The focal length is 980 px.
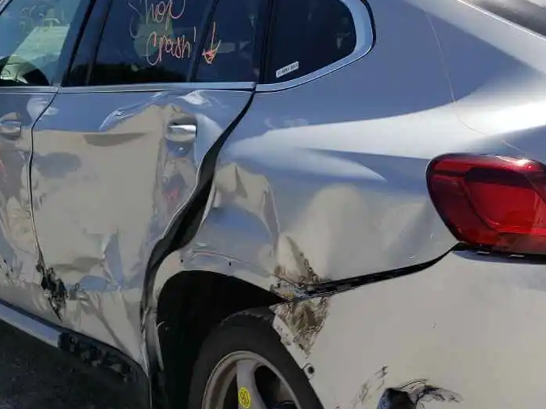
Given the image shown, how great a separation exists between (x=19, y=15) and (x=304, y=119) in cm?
208

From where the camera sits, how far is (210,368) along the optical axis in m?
2.73

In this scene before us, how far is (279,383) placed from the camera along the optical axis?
8.52 feet

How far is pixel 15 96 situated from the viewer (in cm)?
377

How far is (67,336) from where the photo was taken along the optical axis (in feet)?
11.7

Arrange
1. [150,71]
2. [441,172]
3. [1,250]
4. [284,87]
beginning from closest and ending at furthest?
[441,172] → [284,87] → [150,71] → [1,250]

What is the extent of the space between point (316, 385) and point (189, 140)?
808 mm

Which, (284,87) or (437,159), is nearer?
(437,159)

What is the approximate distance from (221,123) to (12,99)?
142cm

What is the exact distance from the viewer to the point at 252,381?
8.63 feet

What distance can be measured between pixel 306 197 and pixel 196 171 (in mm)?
491

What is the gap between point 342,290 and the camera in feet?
7.02

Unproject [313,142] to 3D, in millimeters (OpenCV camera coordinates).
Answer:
(95, -144, 2298)

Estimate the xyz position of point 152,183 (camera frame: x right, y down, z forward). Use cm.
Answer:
(-33, -6, 285)

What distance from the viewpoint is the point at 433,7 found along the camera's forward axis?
2.27m

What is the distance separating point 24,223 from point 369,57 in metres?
1.80

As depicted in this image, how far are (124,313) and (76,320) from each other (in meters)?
0.42

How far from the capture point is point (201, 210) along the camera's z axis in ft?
8.64

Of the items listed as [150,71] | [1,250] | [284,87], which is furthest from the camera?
[1,250]

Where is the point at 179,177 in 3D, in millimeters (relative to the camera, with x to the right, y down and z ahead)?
(-246, -71, 2719)

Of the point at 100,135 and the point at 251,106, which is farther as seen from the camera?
the point at 100,135

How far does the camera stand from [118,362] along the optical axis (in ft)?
10.6
